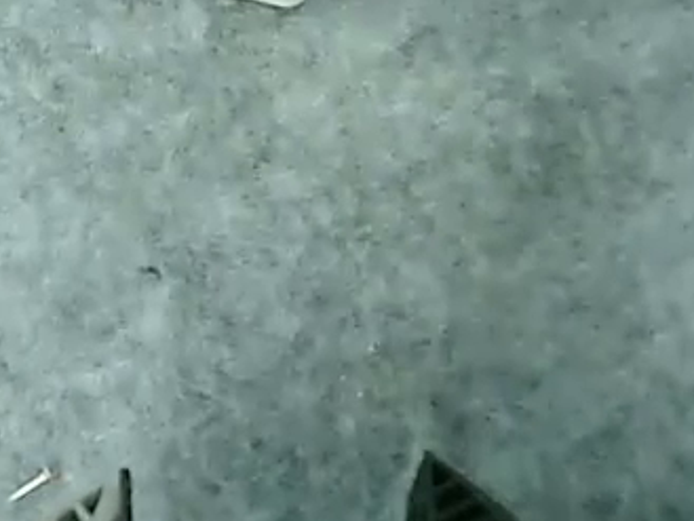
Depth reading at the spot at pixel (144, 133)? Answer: ~6.8 in
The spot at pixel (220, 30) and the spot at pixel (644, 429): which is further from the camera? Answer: The spot at pixel (220, 30)
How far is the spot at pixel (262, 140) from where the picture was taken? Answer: ~6.7 in
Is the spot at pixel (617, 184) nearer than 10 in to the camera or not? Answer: Yes
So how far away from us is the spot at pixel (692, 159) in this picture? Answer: ~6.3 in
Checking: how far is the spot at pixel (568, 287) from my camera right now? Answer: ~6.1 in
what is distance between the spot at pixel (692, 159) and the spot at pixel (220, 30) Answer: ~3.3 in
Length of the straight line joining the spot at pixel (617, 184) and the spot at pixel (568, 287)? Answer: ~0.7 in
